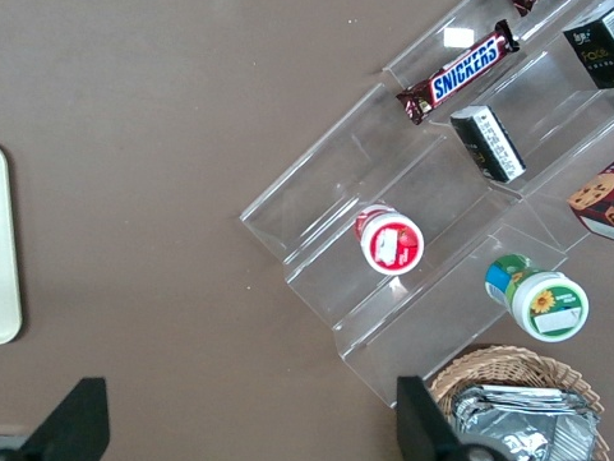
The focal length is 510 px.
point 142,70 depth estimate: 22.8 in
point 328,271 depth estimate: 23.7 in
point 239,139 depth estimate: 23.6 in
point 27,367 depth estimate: 25.6 in
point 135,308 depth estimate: 25.1 in
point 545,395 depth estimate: 23.7 in
